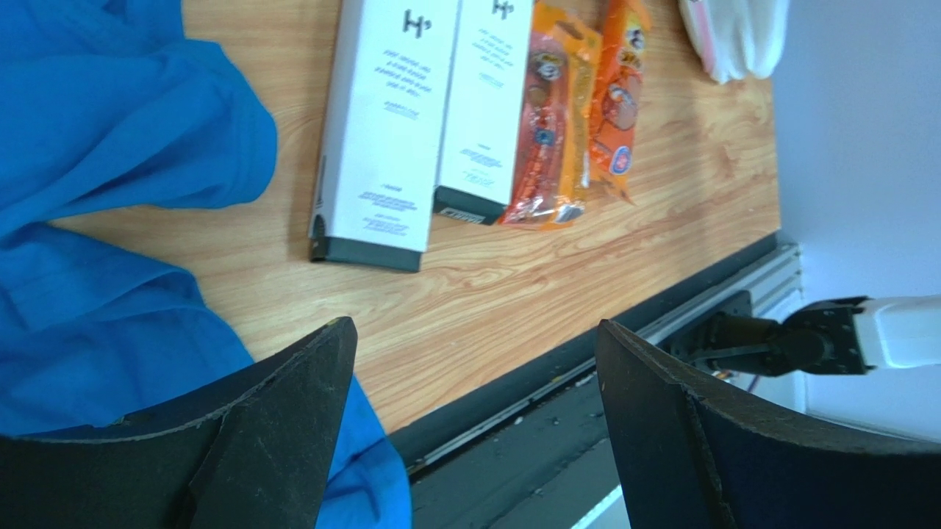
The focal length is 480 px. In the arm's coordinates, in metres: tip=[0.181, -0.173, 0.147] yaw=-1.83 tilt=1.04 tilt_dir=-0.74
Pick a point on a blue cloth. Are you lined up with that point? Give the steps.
Blue cloth: at (138, 126)
Where the gripper would land, going straight down: (313, 301)
Error right in the image: about -0.082 m
Error up in the image: about 0.074 m
Image right, in the arm's axes = (cos(yaw), sin(yaw)) = (cos(-1.83), sin(-1.83)) = (-0.256, -0.967)
Image up, in the arm's axes = (-sin(yaw), cos(yaw)) = (0.967, -0.256)
Move = error right * image right + error up * image up = -0.082 * (-0.256, -0.967) + 0.074 * (0.967, -0.256) = (0.093, 0.060) m
Goal = tip + move = (0.181, -0.173) + (0.093, 0.060) = (0.274, -0.113) m
Length of the move = sqrt(0.093^2 + 0.060^2) = 0.111 m
Lined up (within 0.02 m)? 0.111 >= 0.02, so no
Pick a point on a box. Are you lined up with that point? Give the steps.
Box: at (380, 144)
Where the gripper would land, going straight down: (313, 301)
Error right in the image: about 0.021 m
Error up in the image: about 0.082 m
Image right, in the arm's axes = (cos(yaw), sin(yaw)) = (cos(-1.83), sin(-1.83)) = (-0.256, -0.967)
Image up, in the arm's axes = (-sin(yaw), cos(yaw)) = (0.967, -0.256)
Move = error right * image right + error up * image up = 0.021 * (-0.256, -0.967) + 0.082 * (0.967, -0.256) = (0.074, -0.041) m
Goal = tip + move = (0.181, -0.173) + (0.074, -0.041) = (0.255, -0.214) m
Length of the move = sqrt(0.074^2 + (-0.041)^2) = 0.085 m
Lined up (within 0.02 m)? 0.085 >= 0.02, so no
